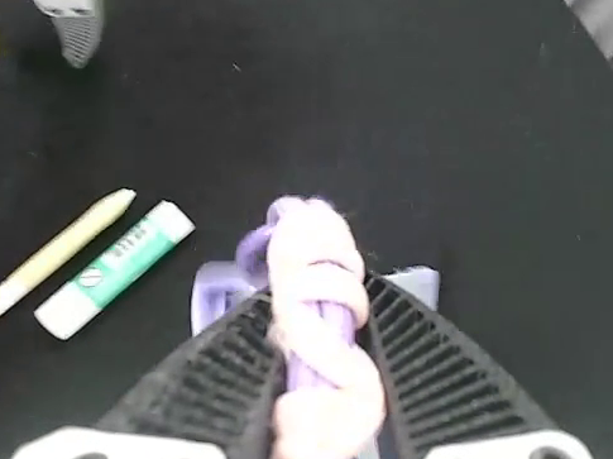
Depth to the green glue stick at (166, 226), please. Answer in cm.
Roughly 29.9 centimetres.

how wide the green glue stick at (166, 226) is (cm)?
Roughly 2.0 centimetres.

